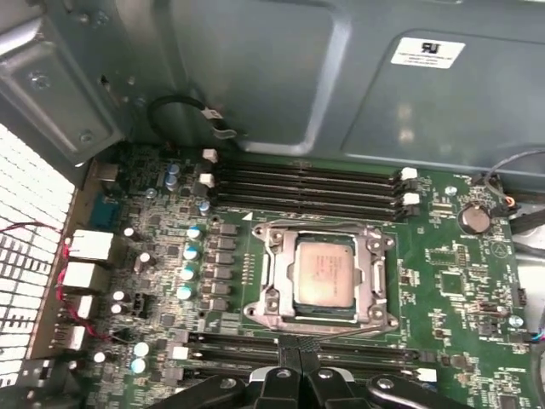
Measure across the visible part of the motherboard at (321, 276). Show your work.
True size ≈ 28.8 cm
Opposite edges: (108, 276), (517, 276)
Apparent size = 517 − 108 = 409 px
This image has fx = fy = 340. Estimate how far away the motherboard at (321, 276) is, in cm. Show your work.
Depth = focal length × true size ÷ apparent size = 340 × 28.8 ÷ 409 = 23.9 cm
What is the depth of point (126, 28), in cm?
16.5
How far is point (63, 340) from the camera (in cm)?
19.7
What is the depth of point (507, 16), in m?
0.14
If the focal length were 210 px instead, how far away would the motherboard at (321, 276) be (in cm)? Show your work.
Depth = focal length × true size ÷ apparent size = 210 × 28.8 ÷ 409 = 14.8 cm
